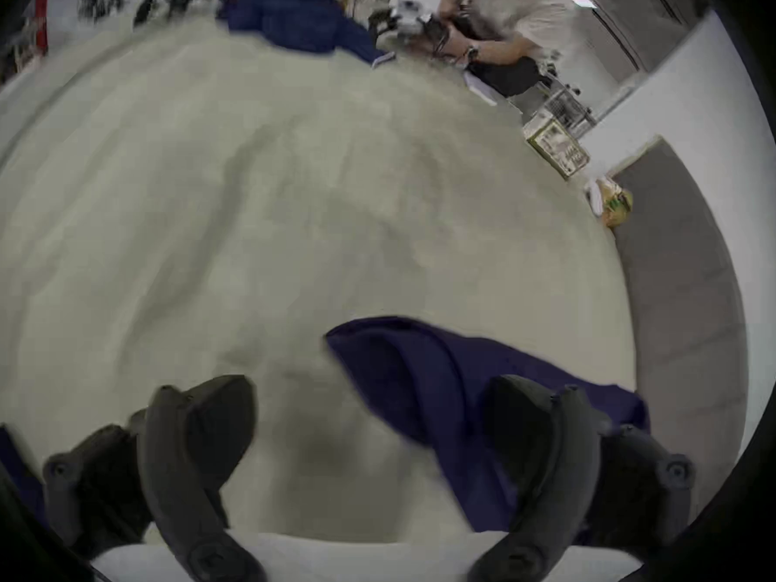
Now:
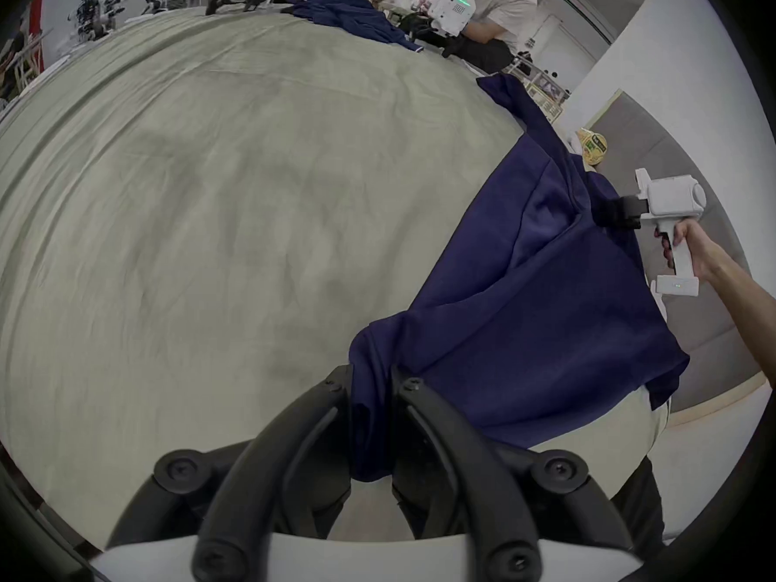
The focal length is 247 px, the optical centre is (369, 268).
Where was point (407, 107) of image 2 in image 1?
[172, 292]
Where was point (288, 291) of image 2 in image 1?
moved
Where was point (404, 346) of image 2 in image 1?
moved
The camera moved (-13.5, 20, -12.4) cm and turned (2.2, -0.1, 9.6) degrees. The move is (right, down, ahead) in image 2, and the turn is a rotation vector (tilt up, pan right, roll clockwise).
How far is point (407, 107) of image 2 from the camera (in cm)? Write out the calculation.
Match in image 1: (172, 292)
Lens distortion: too large to triangulate
Depth by eye ≈ 22.1 cm
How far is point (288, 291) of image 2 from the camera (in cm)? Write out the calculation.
Match in image 1: it moved, so can't triangulate
Depth by eye ≈ 10.6 cm
